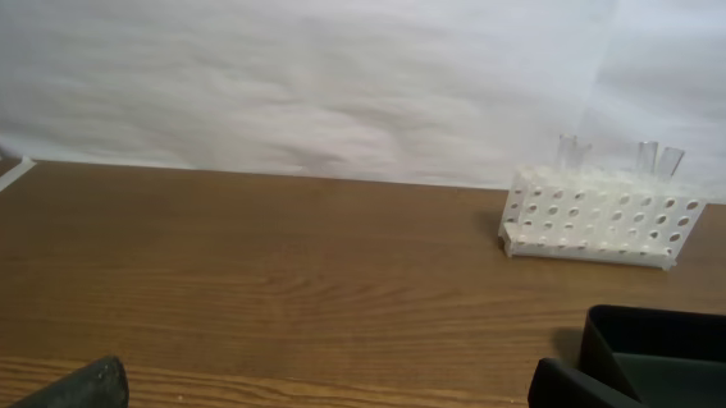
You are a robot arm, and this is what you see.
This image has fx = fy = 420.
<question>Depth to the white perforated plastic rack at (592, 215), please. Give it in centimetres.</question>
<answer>The white perforated plastic rack sits about 43.5 cm away.</answer>
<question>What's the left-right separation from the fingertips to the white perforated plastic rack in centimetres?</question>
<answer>That's 27.1 cm right.</answer>
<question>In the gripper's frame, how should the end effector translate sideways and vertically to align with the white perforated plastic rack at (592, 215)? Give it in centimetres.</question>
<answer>The sideways and vertical offset from the gripper's axis to the white perforated plastic rack at (592, 215) is 27.1 cm right and 10.4 cm down.</answer>
